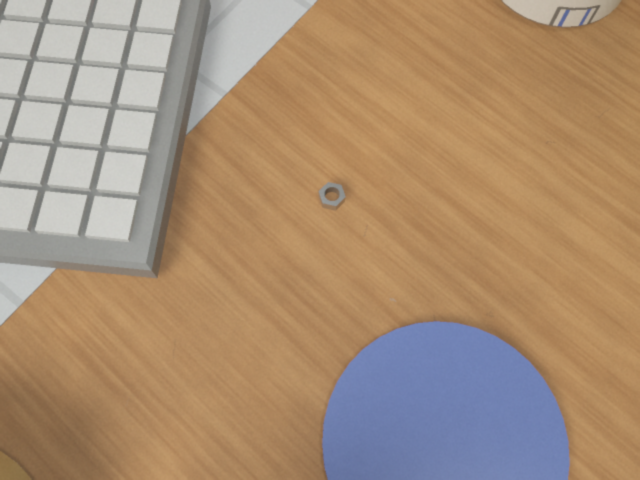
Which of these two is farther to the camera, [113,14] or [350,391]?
[113,14]

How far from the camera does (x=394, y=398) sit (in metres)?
0.233

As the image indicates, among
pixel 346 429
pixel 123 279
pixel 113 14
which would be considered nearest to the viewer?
pixel 346 429

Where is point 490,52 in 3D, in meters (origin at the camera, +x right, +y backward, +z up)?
(0.077, -0.291, 0.084)

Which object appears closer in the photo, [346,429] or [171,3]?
[346,429]

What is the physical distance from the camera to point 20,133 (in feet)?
0.834

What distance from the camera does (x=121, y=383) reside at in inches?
9.38

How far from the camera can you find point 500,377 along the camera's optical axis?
236mm

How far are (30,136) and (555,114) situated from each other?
0.218 metres

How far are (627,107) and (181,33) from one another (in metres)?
0.195

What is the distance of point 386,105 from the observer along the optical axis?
0.281 metres

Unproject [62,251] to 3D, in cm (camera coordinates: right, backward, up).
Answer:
(-9.6, -24.0, -0.4)

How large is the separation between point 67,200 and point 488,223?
0.541 ft

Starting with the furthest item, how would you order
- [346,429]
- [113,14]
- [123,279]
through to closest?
[113,14], [123,279], [346,429]

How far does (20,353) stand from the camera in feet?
0.794

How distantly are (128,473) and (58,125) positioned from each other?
0.136m

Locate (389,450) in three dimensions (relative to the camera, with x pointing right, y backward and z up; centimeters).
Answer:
(2.4, -22.7, -7.4)

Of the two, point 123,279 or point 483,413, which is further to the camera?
point 123,279

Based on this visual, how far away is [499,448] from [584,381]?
0.043 metres

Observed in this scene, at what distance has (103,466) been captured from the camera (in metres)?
0.228

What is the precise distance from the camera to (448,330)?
0.242 meters

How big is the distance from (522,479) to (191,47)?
21.2cm

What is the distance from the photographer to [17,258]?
9.57 inches
